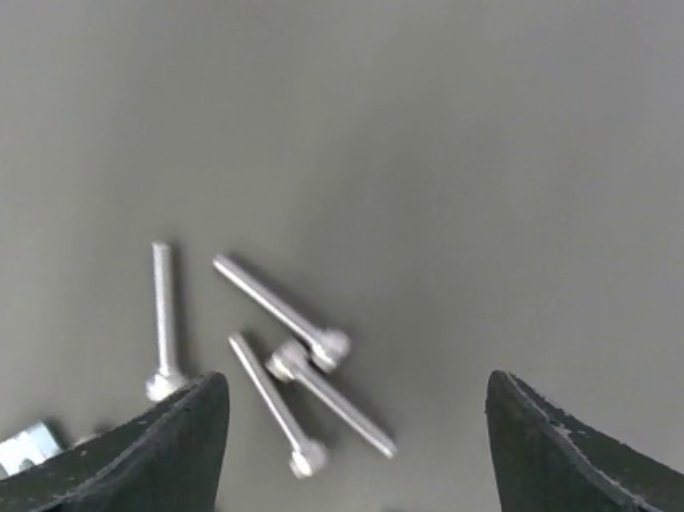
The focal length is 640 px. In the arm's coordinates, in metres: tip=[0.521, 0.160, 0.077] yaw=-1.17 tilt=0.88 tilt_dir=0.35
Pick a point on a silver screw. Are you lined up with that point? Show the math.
Silver screw: pixel (291, 365)
Going straight down, the gripper lands at: (346, 365)
Offset right in the picture ≈ -0.017 m
Offset up in the picture ≈ 0.000 m
Picture right, in the arm's axes = (cos(yaw), sin(yaw)) = (cos(-1.17), sin(-1.17)) = (0.390, -0.921)
Picture up, in the arm's axes = (-sin(yaw), cos(yaw)) = (0.921, 0.390)
Move = offset right × picture right + offset up × picture up = -0.017 × (0.390, -0.921) + 0.000 × (0.921, 0.390) = (-0.007, 0.016) m
Target = tip + move = (0.521, 0.160) + (-0.007, 0.016) = (0.514, 0.176) m
Length of the move = √((-0.007)² + 0.016²) = 0.017 m
Lined up (within 0.02 m)? 0.017 < 0.02, so yes
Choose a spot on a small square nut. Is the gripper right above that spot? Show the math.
Small square nut: pixel (33, 446)
Going straight down, the gripper lands at: (346, 365)
Offset right in the picture ≈ -0.097 m
Offset up in the picture ≈ -0.025 m
Picture right, in the arm's axes = (cos(yaw), sin(yaw)) = (cos(-1.17), sin(-1.17)) = (0.390, -0.921)
Picture up, in the arm's axes = (-sin(yaw), cos(yaw)) = (0.921, 0.390)
Move = offset right × picture right + offset up × picture up = -0.097 × (0.390, -0.921) + (-0.025) × (0.921, 0.390) = (-0.061, 0.080) m
Target = tip + move = (0.521, 0.160) + (-0.061, 0.080) = (0.460, 0.240) m
Length of the move = √((-0.061)² + 0.080²) = 0.101 m
Lined up (within 0.02 m)? 0.101 ≥ 0.02, so no
